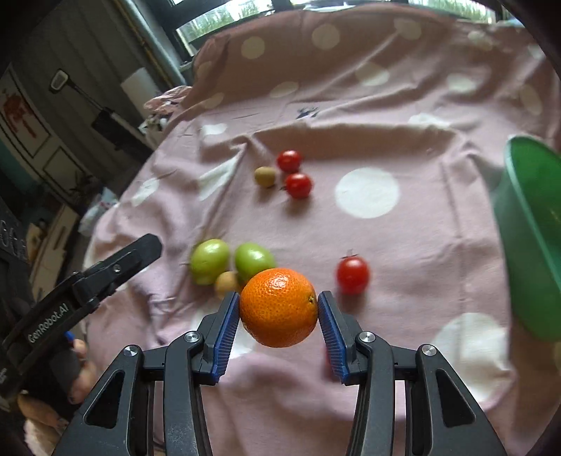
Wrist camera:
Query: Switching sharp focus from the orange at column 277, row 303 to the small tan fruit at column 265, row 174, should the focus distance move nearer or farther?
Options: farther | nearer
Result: farther
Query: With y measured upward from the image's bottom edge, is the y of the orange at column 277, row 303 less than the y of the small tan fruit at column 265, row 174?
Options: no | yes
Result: yes
